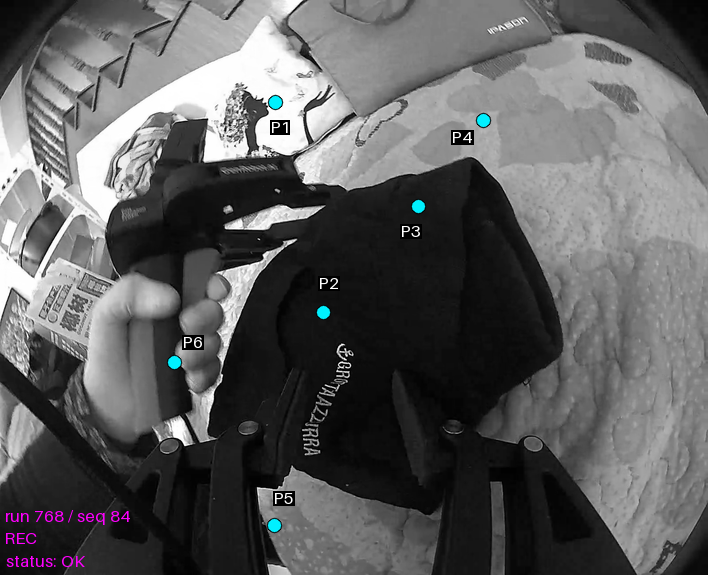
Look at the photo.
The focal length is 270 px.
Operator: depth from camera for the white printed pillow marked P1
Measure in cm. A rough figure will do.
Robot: 42 centimetres
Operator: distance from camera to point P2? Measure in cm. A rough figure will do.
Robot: 14 centimetres
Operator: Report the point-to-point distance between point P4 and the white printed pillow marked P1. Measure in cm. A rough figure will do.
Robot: 43 centimetres
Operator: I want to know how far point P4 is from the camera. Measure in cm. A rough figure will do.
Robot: 19 centimetres
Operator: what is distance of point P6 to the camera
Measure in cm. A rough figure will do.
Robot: 13 centimetres
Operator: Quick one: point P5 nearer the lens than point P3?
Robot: no
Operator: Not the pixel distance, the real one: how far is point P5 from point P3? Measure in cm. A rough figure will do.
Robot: 25 centimetres
